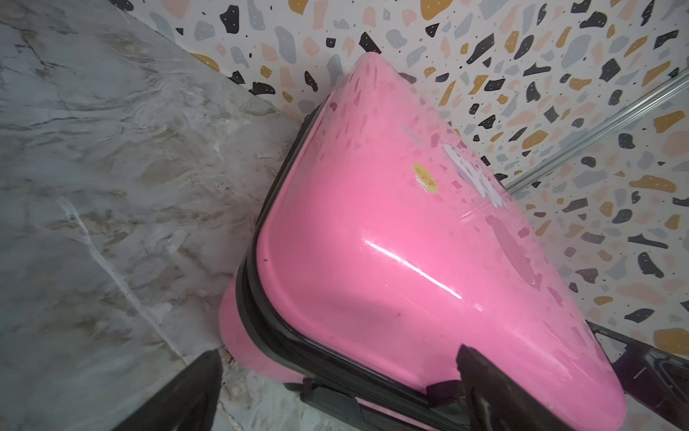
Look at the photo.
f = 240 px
The pink suitcase at pixel [373, 243] — depth, in cm? No need to be exact. Format: JSON
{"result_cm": 12}

The point at [479, 242] — depth, in cm? No need to be exact. Format: JSON
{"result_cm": 19}

The point at [555, 143] — depth, in cm? No need to be exact. Format: JSON
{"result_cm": 72}

The point at [619, 32] — depth, in cm? No need to be exact. Format: JSON
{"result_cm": 50}

The point at [164, 77] — depth, in cm? No need to be exact. Format: JSON
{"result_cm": 37}

The point at [77, 354] — depth, in cm? No need to be exact. Format: JSON
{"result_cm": 18}

How far is the pink suitcase at pixel [373, 243] from the point at [479, 242], in cm? No need to be exact. Format: JSON
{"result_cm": 12}

What depth would a depth sensor at the camera report for the point at [462, 17], in cm? No need to be exact. Format: JSON
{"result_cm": 46}

